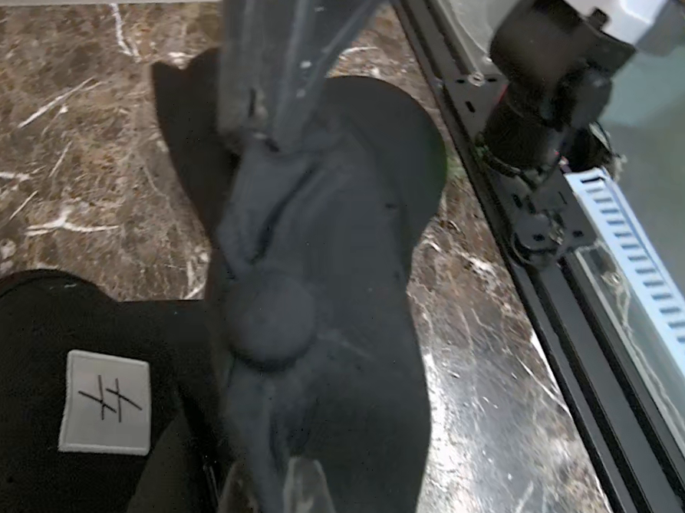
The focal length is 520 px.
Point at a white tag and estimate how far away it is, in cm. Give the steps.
Pixel: (106, 403)
Opposite edges: (65, 400), (150, 404)
Apparent size = sqrt((150 - 65)^2 + (404 - 400)^2) = 85 px
Real size: about 4.6 cm
Depth = focal length * real size / apparent size = 520 * 4.6 / 85 = 28.1 cm
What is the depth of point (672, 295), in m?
0.406
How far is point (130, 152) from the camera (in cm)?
46.1
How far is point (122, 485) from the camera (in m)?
0.265
